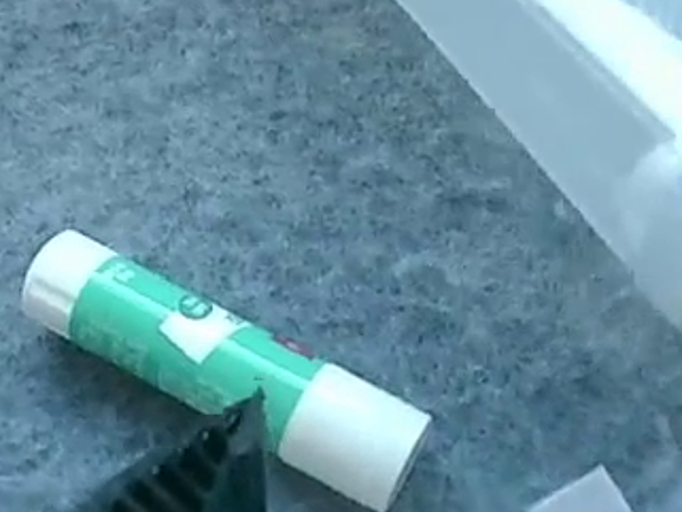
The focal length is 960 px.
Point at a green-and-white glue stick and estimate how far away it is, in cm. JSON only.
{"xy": [224, 370], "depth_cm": 18.2}
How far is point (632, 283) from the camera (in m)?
0.194
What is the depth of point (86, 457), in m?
0.197
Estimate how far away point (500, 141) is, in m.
0.206
